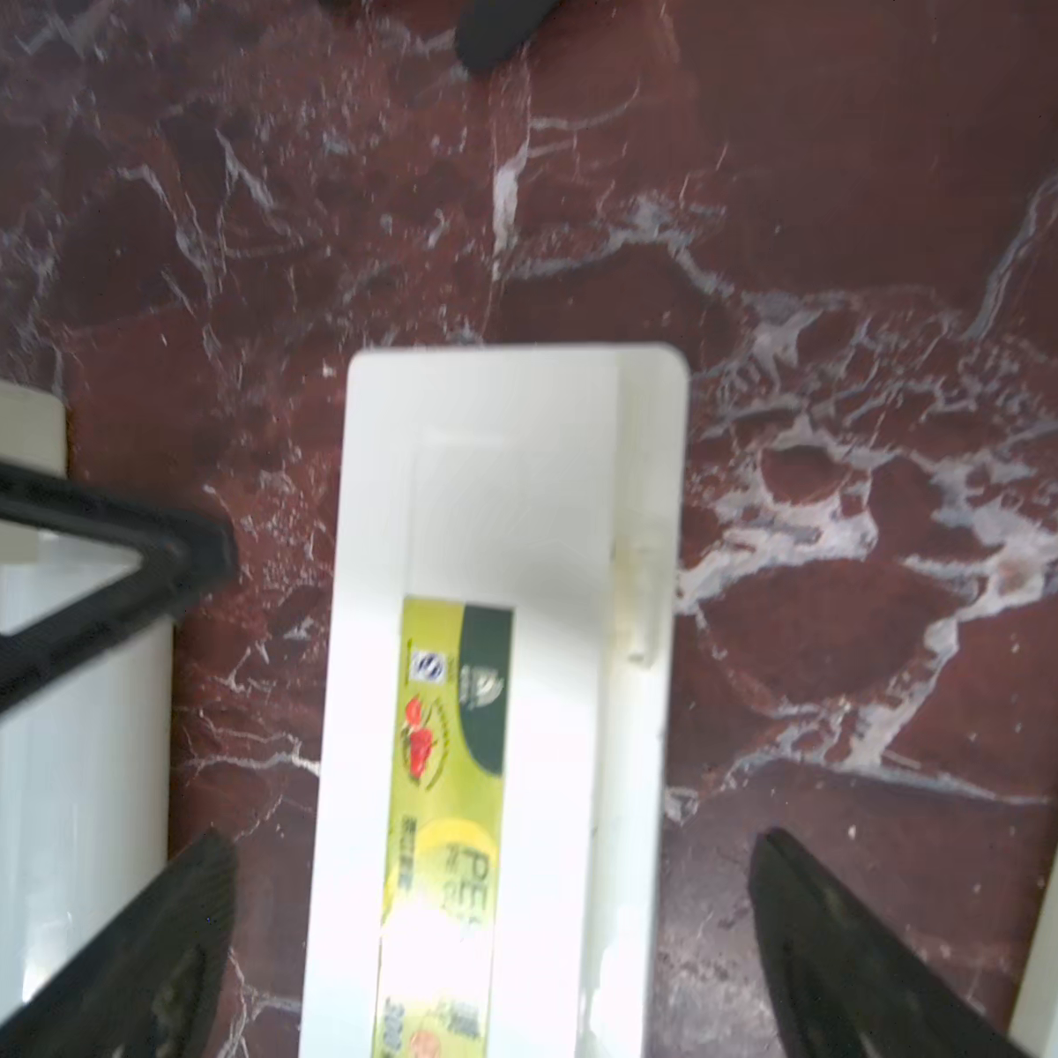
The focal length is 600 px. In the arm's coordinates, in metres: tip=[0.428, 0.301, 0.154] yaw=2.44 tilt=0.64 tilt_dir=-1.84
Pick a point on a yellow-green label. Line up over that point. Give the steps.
Yellow-green label: pixel (452, 666)
Going straight down, the gripper lands at: (556, 768)
Offset right in the picture ≈ -0.027 m
Offset up in the picture ≈ 0.022 m
Picture right, in the arm's axes = (cos(yaw), sin(yaw)) = (cos(2.44), sin(2.44)) = (-0.764, 0.645)
Picture up, in the arm's axes = (-sin(yaw), cos(yaw)) = (-0.645, -0.764)
Move = offset right × picture right + offset up × picture up = -0.027 × (-0.764, 0.645) + 0.022 × (-0.645, -0.764) = (0.006, -0.034) m
New position = tip + move = (0.428, 0.301) + (0.006, -0.034) = (0.434, 0.267) m
Length of the move = √(0.006² + (-0.034)²) = 0.035 m
Lined up before the move (within 0.02 m)? 0.035 ≥ 0.02, so no
